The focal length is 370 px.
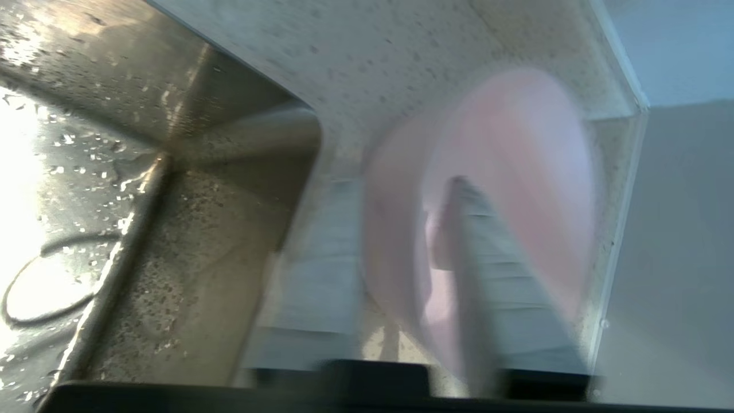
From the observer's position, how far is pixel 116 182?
0.307 metres

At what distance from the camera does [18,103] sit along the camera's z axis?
0.868 ft

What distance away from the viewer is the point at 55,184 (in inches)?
11.04

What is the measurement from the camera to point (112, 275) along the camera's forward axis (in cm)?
30.2

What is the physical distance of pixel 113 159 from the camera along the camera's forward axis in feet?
1.000

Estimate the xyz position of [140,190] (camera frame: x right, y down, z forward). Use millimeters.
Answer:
(-198, -14, 319)

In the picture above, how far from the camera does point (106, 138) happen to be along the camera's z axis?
0.300 meters

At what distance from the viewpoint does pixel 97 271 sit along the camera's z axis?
29.6 cm

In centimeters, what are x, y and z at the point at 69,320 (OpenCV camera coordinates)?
(-23.2, 8.8, 28.3)

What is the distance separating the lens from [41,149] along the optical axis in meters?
0.275

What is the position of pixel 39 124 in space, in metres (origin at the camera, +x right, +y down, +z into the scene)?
(-0.245, -0.061, 0.273)

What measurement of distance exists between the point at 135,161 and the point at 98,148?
0.089 ft

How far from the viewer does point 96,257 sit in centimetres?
29.7

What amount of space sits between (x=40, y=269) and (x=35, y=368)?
0.236 ft
